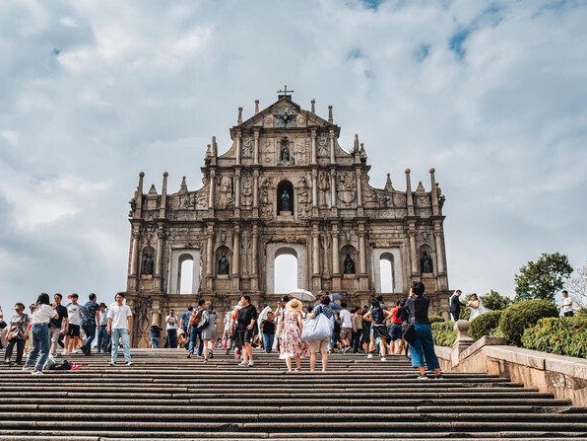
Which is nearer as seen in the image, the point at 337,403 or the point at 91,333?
the point at 337,403

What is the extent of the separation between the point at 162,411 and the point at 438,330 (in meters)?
11.3

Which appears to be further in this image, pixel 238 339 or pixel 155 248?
pixel 155 248

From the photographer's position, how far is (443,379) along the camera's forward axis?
9.99m

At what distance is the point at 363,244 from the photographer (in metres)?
30.6

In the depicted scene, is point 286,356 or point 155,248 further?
point 155,248

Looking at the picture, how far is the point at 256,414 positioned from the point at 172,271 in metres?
23.7

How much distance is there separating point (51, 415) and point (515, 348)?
7748mm

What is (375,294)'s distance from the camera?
97.4 feet

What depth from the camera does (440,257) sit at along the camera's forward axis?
99.2 ft

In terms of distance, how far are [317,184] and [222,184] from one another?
5450 millimetres

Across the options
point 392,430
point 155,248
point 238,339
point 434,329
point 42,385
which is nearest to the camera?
point 392,430

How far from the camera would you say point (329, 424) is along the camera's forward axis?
7.46 metres

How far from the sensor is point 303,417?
25.5 feet

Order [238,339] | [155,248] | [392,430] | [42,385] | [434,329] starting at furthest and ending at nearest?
[155,248] → [434,329] → [238,339] → [42,385] → [392,430]

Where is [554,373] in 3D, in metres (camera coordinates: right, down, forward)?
(3.83, 2.24, 8.43)

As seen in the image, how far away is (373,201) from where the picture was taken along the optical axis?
105ft

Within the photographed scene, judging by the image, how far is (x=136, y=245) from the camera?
30742 mm

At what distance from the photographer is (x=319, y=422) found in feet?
25.0

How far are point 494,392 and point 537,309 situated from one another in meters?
2.95

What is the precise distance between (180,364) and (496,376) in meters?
7.06

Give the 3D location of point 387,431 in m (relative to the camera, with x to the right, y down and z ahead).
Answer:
(1.20, 2.70, 7.31)

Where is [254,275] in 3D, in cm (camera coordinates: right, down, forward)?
(-205, 290, 3001)
